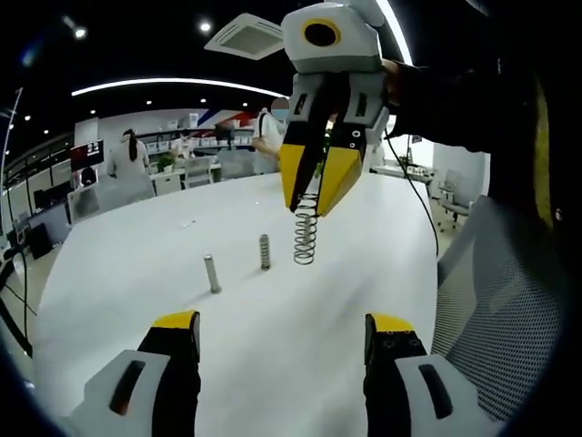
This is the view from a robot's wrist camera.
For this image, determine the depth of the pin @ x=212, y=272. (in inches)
roughly 9.3 in
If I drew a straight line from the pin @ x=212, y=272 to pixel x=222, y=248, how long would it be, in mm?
roughly 137 mm
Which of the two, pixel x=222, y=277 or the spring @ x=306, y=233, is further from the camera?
pixel x=222, y=277
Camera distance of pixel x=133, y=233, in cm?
roughly 43.2 cm
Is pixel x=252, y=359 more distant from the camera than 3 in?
yes
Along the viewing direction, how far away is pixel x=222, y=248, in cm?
roughly 37.0 cm
